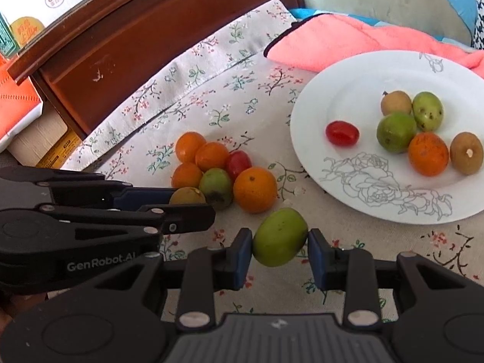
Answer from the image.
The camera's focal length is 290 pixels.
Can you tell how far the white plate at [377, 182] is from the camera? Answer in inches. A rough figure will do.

8 in

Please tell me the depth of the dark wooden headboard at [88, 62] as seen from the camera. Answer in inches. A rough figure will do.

12 in

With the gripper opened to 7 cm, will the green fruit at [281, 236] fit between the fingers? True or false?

True

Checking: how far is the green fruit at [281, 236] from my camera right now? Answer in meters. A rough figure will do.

0.14 m

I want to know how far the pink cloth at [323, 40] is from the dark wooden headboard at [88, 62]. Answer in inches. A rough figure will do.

12 in

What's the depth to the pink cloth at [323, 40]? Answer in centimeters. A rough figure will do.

31 cm

